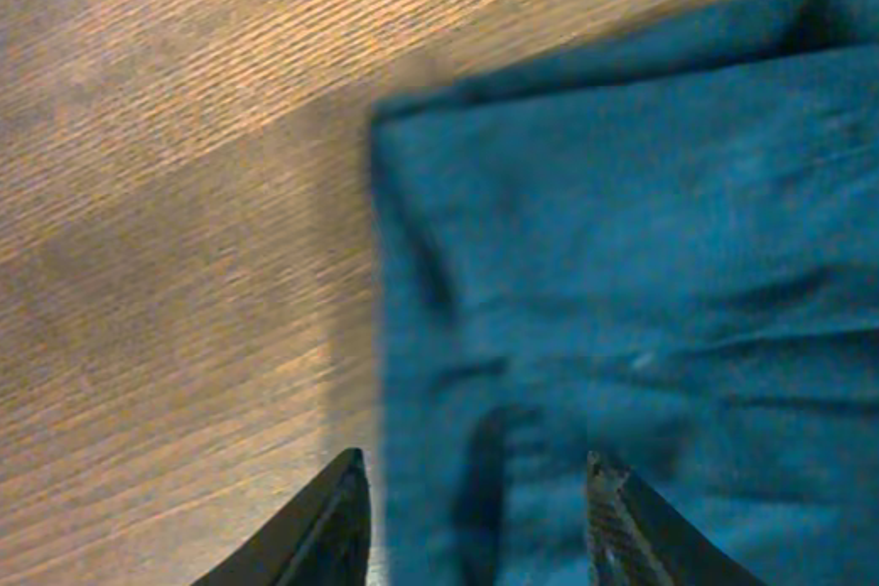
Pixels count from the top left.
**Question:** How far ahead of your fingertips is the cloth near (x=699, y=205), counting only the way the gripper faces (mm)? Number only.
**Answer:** 94

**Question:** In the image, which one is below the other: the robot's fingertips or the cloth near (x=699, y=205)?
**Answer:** the robot's fingertips

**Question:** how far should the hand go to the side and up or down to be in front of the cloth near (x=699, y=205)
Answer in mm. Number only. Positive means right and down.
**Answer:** +69, -19

